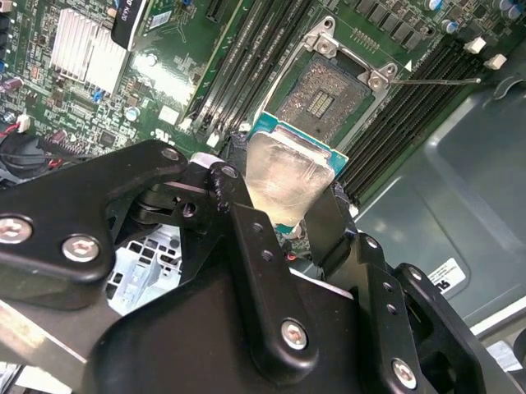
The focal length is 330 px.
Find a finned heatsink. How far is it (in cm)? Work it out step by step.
Position in the image: (86, 57)
Edges: (77, 80), (97, 24)
Span in pixels = √((97 − 77)² + (80 − 24)²) = 59 px
Physical span ≈ 4.2 cm
Distance = focal length × physical span / span in pixels = 330 × 4.2 / 59 = 23.5 cm
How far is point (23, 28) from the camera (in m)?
0.219
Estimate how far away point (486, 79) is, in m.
0.231
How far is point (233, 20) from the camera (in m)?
0.187
